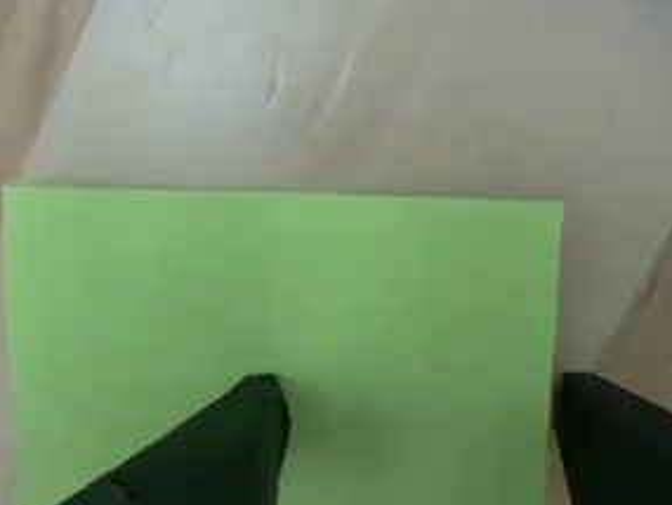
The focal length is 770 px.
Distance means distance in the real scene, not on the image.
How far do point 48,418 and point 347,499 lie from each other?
1.73 inches

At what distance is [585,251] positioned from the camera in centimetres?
10.2

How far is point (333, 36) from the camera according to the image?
0.330 feet

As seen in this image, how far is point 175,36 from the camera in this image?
4.02 inches

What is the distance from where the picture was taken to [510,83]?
3.93 inches

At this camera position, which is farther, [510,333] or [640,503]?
[510,333]

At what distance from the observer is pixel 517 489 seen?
0.343 feet

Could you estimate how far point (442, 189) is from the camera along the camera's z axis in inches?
4.03

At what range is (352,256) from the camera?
0.102 m

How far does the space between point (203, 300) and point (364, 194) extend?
26 millimetres

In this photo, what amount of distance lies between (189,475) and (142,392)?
3.6 cm

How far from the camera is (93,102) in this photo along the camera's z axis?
0.341 feet

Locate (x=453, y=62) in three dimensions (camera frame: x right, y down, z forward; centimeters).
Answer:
(1.5, -2.5, 10.0)

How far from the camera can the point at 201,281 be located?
104 millimetres

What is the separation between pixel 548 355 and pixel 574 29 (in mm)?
43

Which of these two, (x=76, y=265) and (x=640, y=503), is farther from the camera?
(x=76, y=265)

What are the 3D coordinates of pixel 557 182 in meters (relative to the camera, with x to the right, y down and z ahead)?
(0.029, -0.009, 0.101)

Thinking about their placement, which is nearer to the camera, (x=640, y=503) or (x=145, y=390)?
(x=640, y=503)

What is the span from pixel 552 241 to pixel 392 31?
0.113 ft

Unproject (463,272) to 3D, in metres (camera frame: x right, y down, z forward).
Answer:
(0.017, 0.003, 0.101)
